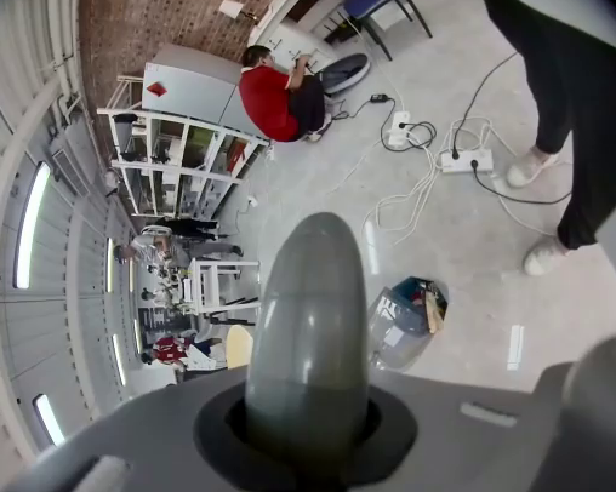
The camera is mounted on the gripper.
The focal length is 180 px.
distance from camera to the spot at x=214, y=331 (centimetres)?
The depth is 176 cm.
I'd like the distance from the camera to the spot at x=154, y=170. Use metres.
I'd say 2.13 m.
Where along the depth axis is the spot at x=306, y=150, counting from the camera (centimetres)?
The spot at x=306, y=150 sits about 162 cm away.
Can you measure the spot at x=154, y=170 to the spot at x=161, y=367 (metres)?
5.26 m or so.
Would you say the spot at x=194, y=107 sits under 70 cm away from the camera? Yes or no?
no
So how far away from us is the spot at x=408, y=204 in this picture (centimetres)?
The spot at x=408, y=204 sits about 93 cm away.
